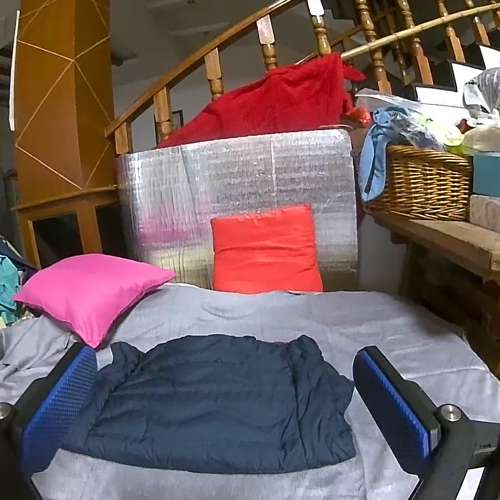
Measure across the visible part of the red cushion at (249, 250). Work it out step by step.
Real size ≈ 38.9 cm
Edge pixels: (214, 252), (315, 247)
Apparent size = sqrt((315 - 214)^2 + (252 - 247)^2) = 101 px
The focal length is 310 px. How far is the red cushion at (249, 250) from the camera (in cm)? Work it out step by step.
Distance = focal length * real size / apparent size = 310 * 38.9 / 101 = 119.4 cm
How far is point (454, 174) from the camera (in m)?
0.67
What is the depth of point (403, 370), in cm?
51.7
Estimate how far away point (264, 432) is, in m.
0.39
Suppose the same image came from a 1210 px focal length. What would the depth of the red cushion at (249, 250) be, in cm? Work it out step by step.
Distance = focal length * real size / apparent size = 1210 * 38.9 / 101 = 466.0 cm
